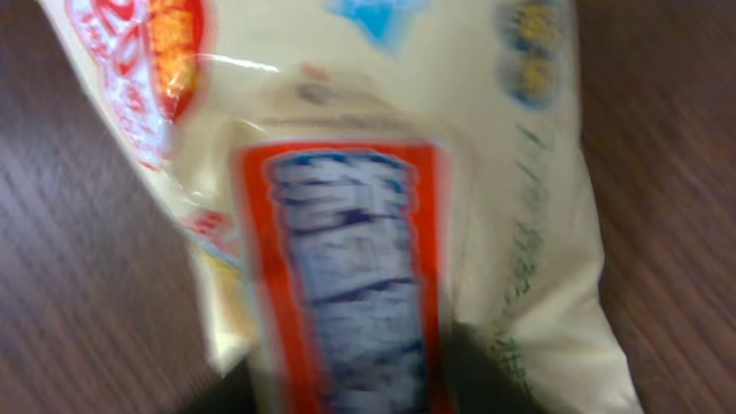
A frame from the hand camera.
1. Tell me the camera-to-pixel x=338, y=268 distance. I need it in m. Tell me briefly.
The camera is separated from pixel x=338, y=268 by 0.072m.
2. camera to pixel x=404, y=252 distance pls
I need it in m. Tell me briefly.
The estimated depth of pixel x=404, y=252 from the camera is 0.075m.
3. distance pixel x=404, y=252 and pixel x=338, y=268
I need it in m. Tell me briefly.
The actual distance between pixel x=404, y=252 and pixel x=338, y=268 is close to 0.014m.
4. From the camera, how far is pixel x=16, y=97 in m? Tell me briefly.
Pixel x=16, y=97 lies at roughly 0.128m from the camera.
